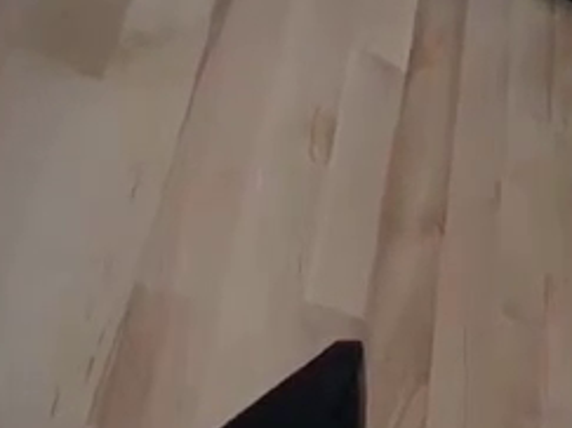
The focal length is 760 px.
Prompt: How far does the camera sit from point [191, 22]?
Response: about 48.0cm

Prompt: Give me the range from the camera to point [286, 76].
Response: about 49.6cm

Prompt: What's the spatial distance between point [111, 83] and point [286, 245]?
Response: about 13.0cm

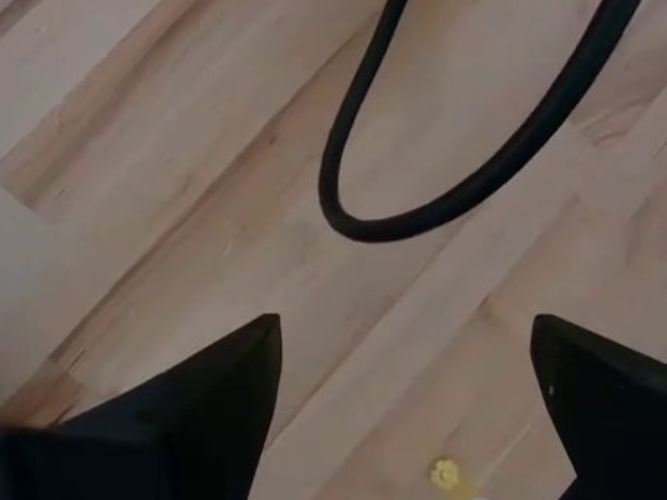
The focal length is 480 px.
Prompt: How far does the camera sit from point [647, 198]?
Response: about 33.5cm

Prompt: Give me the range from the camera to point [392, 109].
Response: about 30.9cm

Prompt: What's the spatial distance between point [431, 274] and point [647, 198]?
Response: about 17.6cm

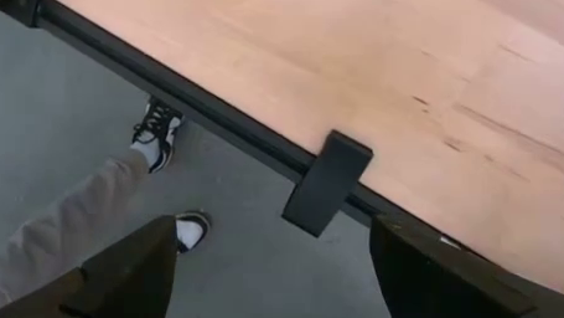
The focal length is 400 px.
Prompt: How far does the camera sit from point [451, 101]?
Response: about 20.9cm

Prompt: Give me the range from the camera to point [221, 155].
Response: about 116.3cm

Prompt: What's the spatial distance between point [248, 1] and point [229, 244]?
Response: about 110.3cm

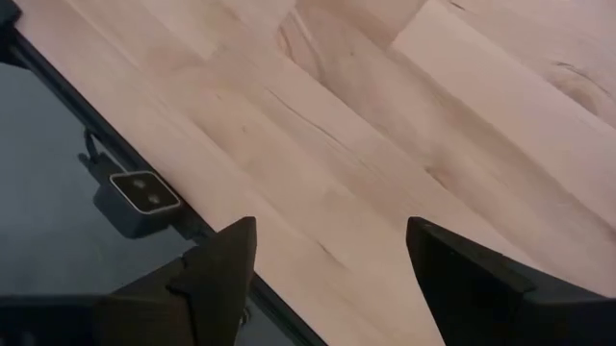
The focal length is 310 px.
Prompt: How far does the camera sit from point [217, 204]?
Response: about 26.5cm

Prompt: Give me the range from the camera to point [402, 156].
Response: about 22.5cm

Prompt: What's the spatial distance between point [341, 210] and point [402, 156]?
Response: about 6.1cm

